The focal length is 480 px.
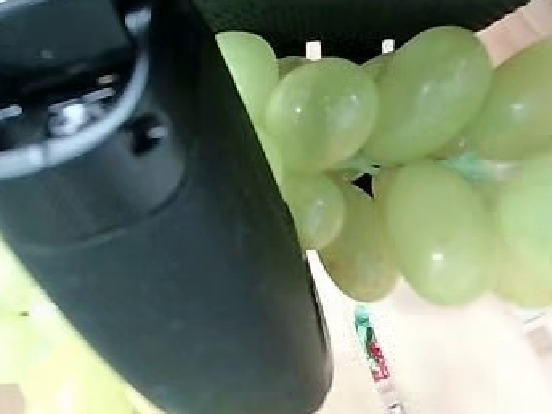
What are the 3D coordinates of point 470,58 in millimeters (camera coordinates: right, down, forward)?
(36, -28, 88)

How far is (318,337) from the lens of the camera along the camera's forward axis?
0.09 meters

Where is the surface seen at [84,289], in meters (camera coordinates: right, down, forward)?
(-0.024, 0.010, 0.062)

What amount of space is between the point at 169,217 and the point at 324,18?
0.164ft

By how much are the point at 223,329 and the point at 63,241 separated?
2.6 centimetres

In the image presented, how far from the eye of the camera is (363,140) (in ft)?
0.31

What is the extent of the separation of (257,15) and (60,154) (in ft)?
0.17

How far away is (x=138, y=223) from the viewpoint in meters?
0.06

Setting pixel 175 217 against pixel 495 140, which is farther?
pixel 495 140

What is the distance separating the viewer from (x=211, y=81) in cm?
5.8

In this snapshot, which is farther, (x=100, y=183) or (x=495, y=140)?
(x=495, y=140)

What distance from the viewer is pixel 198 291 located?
0.07m

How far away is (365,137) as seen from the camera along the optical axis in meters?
0.09

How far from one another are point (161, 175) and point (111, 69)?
0.01m

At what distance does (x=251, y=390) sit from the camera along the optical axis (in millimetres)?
82

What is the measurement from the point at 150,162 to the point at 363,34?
60 millimetres

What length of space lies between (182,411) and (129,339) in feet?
0.07

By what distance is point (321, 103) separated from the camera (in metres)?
0.09

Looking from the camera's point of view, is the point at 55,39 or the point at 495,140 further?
the point at 495,140

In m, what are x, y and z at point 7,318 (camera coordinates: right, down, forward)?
(-0.060, 0.024, 0.112)

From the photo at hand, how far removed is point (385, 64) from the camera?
9.3 centimetres
